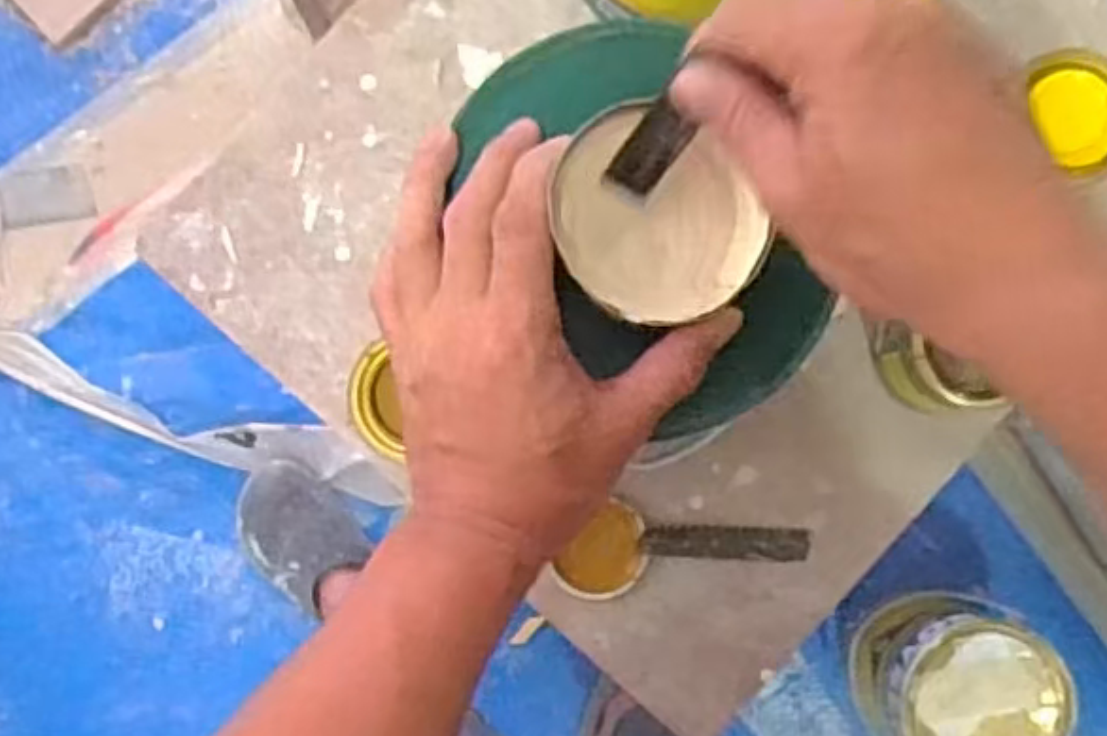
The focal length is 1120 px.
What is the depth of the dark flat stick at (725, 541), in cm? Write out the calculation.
Edge pixels: (640, 539), (810, 546)
Physical size: about 10.1 cm
Size in the image = sqrt((810 - 640)^2 + (546 - 539)^2) = 170 px
Distance from the camera = focal length * physical size / size in the image = 1120 * 10.1 / 170 = 66.5 cm
